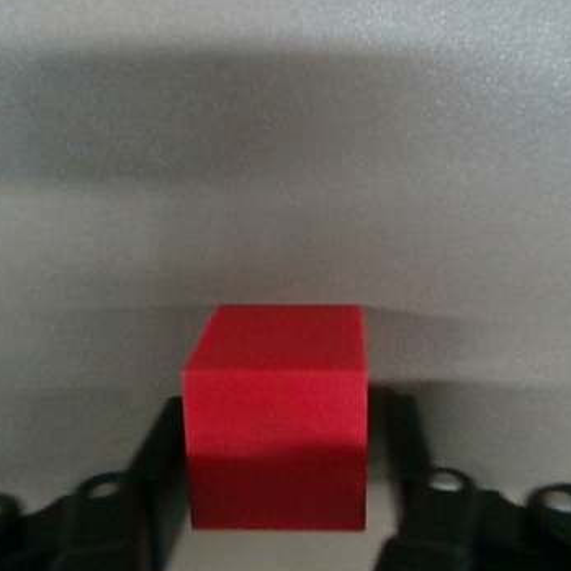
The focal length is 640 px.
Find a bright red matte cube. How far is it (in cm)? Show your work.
Location: (275, 375)
Edge pixels: (275, 306), (275, 529)
Size in the image = 529 - 306 = 223 px
Real size: about 4.5 cm
Depth = focal length * real size / size in the image = 640 * 4.5 / 223 = 12.9 cm
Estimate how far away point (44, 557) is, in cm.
10.3
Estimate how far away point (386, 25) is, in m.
0.134
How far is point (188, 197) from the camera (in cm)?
14.3
